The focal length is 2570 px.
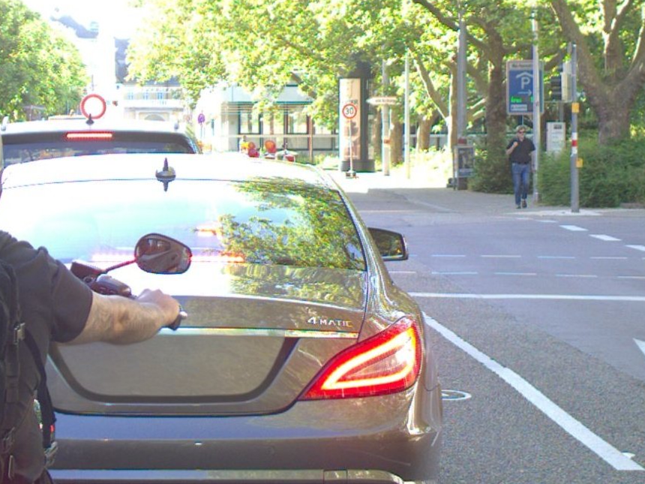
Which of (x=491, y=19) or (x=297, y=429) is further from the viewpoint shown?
(x=491, y=19)

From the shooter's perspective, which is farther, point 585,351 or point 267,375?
point 585,351

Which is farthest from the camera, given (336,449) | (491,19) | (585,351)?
(491,19)

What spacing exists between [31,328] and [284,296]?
10.5 ft

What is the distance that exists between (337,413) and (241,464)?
13.7 inches

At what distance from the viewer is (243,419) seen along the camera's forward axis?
26.1ft

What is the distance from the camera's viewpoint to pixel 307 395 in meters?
7.99

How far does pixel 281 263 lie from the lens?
27.6 ft

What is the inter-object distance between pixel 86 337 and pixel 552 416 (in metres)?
9.33

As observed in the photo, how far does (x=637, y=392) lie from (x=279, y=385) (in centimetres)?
805

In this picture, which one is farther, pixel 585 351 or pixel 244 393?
pixel 585 351

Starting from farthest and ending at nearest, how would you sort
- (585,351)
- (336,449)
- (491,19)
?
(491,19) > (585,351) > (336,449)

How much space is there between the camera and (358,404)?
8.03 m

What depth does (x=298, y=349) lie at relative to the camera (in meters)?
7.96

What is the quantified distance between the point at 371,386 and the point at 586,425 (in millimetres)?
5894

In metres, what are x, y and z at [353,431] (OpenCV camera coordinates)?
(0.10, 0.58, 8.03)

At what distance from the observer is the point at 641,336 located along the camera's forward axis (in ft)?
66.2

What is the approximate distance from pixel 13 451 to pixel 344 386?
2.92 metres

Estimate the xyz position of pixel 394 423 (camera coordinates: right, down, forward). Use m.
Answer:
(0.23, 0.56, 8.05)

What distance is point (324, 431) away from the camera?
26.2 ft

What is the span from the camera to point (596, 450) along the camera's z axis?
12.7 m

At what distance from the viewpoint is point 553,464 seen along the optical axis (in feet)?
39.6

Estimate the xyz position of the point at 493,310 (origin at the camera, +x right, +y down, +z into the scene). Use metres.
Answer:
(1.54, 0.61, 23.23)
